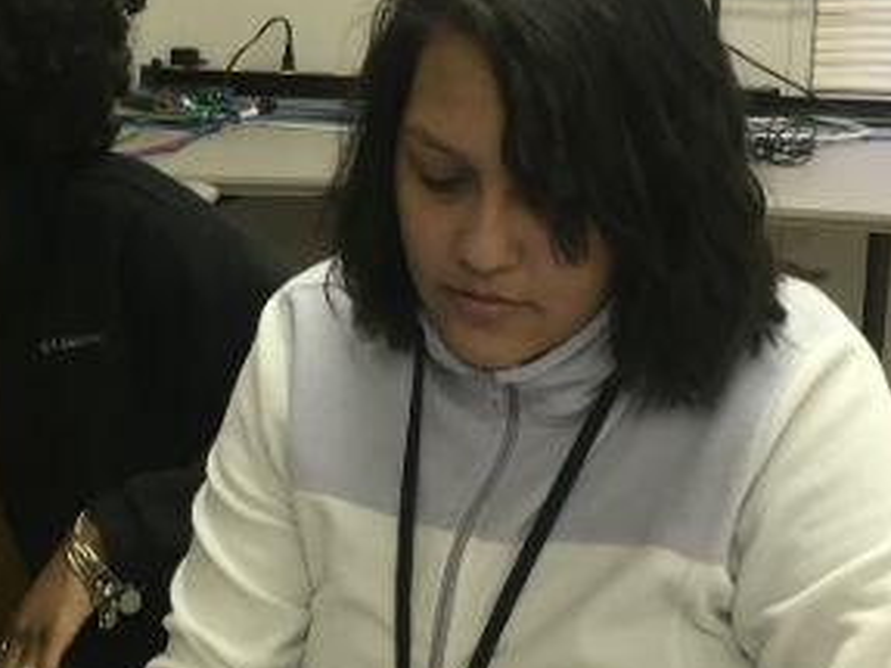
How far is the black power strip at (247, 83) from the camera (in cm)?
359.2
